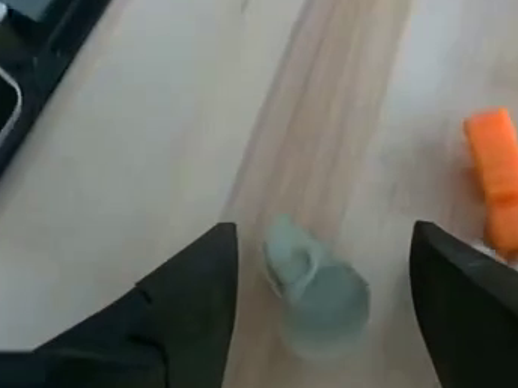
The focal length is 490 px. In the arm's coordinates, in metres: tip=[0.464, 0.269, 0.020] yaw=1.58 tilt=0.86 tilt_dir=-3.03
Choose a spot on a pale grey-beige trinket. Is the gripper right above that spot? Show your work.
Pale grey-beige trinket: at (318, 295)
Where the gripper would land: (336, 267)
Offset right in the picture ≈ -0.004 m
Offset up in the picture ≈ -0.007 m
Picture right, in the arm's axes = (cos(yaw), sin(yaw)) = (cos(1.58), sin(1.58)) = (-0.009, 1.000)
Picture up, in the arm's axes = (-sin(yaw), cos(yaw)) = (-1.000, -0.009)
Move = offset right · picture right + offset up · picture up = -0.004 · (-0.009, 1.000) + (-0.007) · (-1.000, -0.009) = (0.007, -0.004) m
New position = tip + move = (0.464, 0.269) + (0.007, -0.004) = (0.471, 0.265) m
Distance to move = √(0.007² + (-0.004)²) = 0.008 m
Lined up (within 0.02 m)? 0.008 < 0.02, so yes
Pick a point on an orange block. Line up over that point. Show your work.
Orange block: at (502, 179)
Where the gripper would land: (336, 267)
Offset right in the picture ≈ 0.041 m
Offset up in the picture ≈ 0.018 m
Picture right, in the arm's axes = (cos(yaw), sin(yaw)) = (cos(1.58), sin(1.58)) = (-0.009, 1.000)
Picture up, in the arm's axes = (-sin(yaw), cos(yaw)) = (-1.000, -0.009)
Move = offset right · picture right + offset up · picture up = 0.041 · (-0.009, 1.000) + 0.018 · (-1.000, -0.009) = (-0.018, 0.041) m
New position = tip + move = (0.464, 0.269) + (-0.018, 0.041) = (0.446, 0.310) m
Distance to move = √((-0.018)² + 0.041²) = 0.045 m
Already lined up (within 0.02 m)? 0.045 ≥ 0.02, so no
